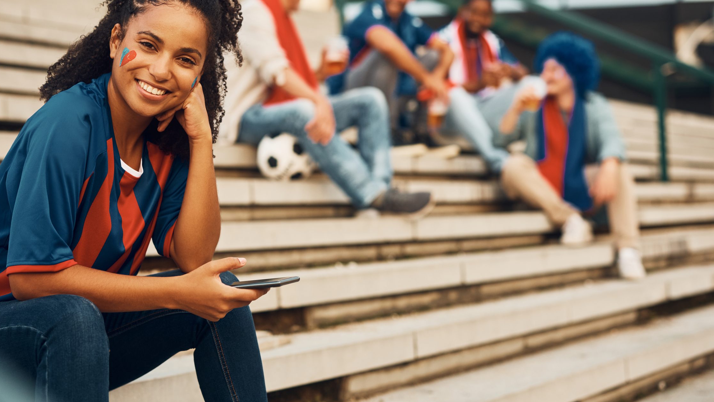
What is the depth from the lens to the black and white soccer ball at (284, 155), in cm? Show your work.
Edges: (257, 163), (316, 163)
True size across the line of sight ≈ 26.9 cm
Size in the image = 316 - 257 = 59 px
Focal length ≈ 690 px
Depth = focal length × true size / size in the image = 690 × 26.9 / 59 = 314.6 cm
